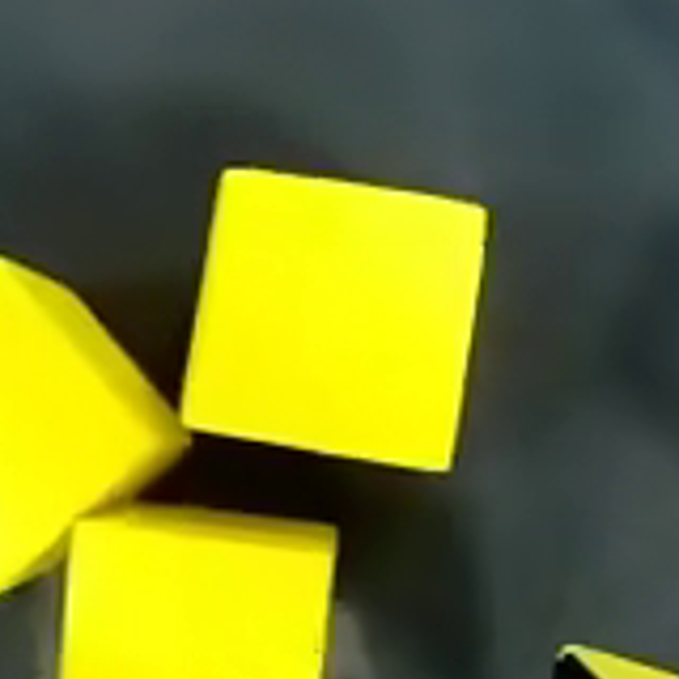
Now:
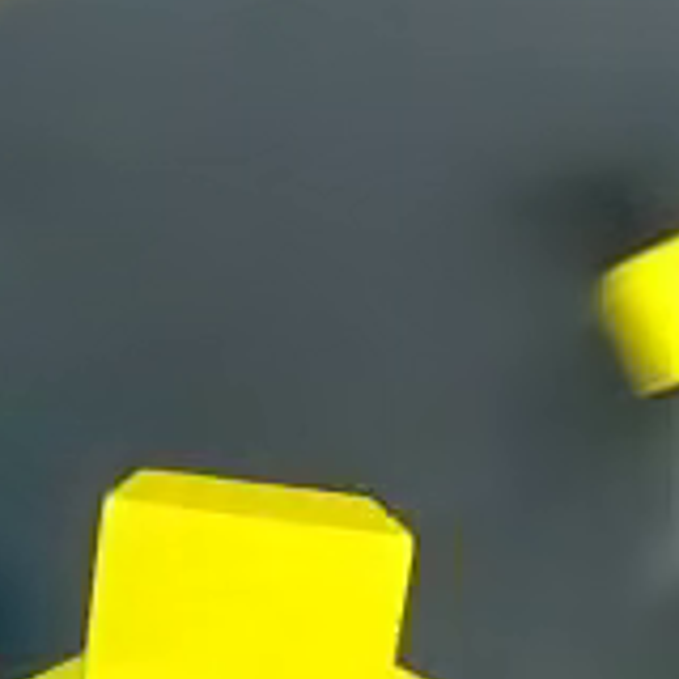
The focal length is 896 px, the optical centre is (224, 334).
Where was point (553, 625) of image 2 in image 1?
out of view
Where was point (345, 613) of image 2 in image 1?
moved
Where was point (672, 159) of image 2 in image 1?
out of view
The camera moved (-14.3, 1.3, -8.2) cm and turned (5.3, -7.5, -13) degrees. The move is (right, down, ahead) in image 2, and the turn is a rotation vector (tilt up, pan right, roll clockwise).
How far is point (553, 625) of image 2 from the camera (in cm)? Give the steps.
Same point in image 1: out of view, so can't triangulate
Estimated depth: about 20.9 cm
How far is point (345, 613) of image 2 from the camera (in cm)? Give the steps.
Same point in image 1: it moved, so can't triangulate
Estimated depth: about 9.8 cm
